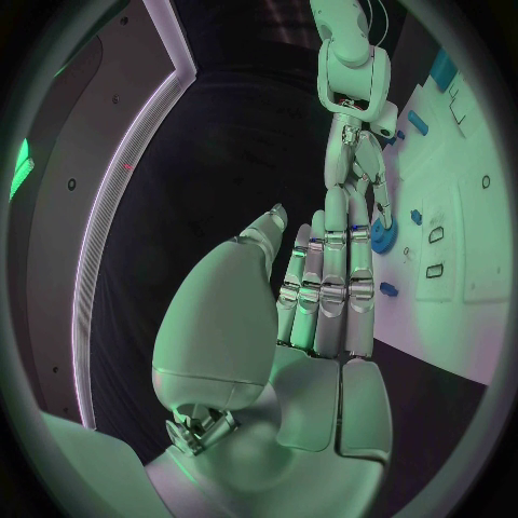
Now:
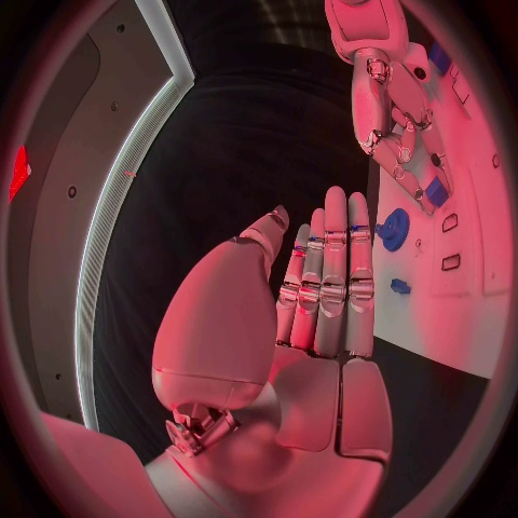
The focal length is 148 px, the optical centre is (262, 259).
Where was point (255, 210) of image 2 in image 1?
[253, 209]
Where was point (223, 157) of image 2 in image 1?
[224, 154]
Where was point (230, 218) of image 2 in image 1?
[229, 215]
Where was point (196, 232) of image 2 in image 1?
[196, 228]
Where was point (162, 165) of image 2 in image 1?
[162, 160]
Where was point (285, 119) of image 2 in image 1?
[285, 119]
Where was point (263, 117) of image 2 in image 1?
[264, 116]
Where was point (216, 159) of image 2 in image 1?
[216, 156]
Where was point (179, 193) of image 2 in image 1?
[179, 189]
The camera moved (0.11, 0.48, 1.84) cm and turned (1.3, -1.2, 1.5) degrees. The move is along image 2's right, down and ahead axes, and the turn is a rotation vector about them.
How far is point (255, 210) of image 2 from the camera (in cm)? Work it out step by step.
In image 1: (253, 209)
Lens distortion: too large to triangulate
Depth ≈ 61.2 cm
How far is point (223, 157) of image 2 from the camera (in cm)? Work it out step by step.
In image 1: (224, 154)
Lens distortion: too large to triangulate
Depth ≈ 68.5 cm
